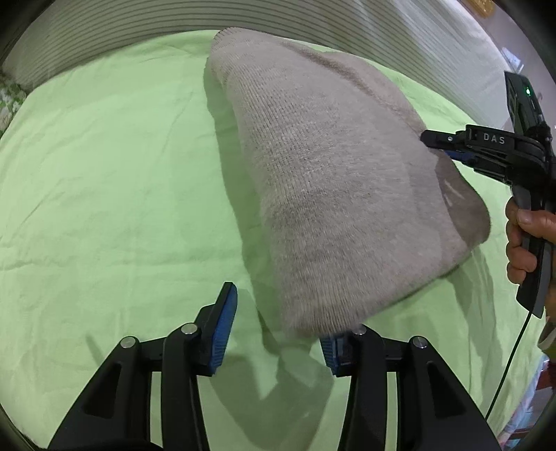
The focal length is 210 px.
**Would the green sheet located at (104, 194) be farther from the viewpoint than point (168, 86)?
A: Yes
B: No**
B

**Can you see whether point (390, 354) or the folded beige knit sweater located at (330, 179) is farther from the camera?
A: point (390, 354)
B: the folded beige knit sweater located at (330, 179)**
B

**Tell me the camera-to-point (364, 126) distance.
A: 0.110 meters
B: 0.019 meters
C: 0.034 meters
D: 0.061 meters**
A

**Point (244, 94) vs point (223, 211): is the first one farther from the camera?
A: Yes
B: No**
B

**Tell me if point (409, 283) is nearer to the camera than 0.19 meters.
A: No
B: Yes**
B

